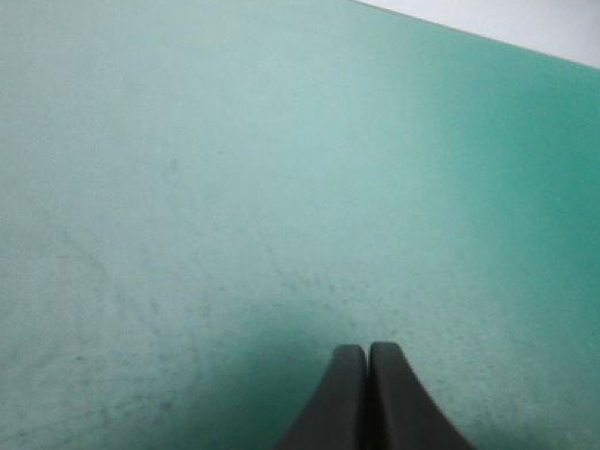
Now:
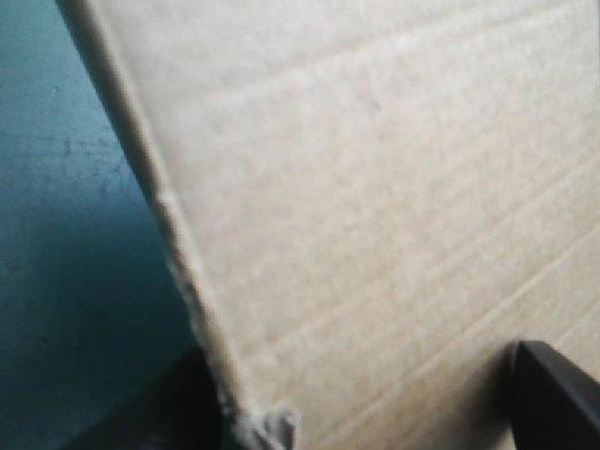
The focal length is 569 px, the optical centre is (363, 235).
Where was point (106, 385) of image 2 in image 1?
out of view
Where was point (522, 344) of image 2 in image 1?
on the gripper
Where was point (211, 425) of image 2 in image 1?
on the gripper
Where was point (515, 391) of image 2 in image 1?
on the gripper
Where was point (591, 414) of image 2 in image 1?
on the gripper
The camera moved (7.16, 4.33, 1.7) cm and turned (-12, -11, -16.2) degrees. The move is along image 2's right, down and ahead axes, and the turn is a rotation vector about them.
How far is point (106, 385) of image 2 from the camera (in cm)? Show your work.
Match in image 1: out of view, so can't triangulate
Depth ≈ 26.7 cm
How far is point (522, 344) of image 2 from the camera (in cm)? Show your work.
Match in image 1: it moves with the camera, so can't triangulate
Depth ≈ 11.4 cm
